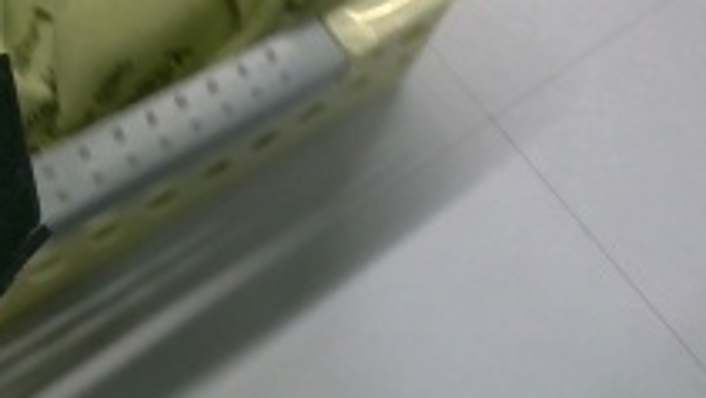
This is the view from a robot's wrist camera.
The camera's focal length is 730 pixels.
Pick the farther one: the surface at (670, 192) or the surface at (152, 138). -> surface at (670, 192)
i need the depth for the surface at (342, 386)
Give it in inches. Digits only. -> 7.4
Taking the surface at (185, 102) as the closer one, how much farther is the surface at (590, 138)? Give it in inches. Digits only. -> 4.5
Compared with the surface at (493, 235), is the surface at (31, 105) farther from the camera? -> No.
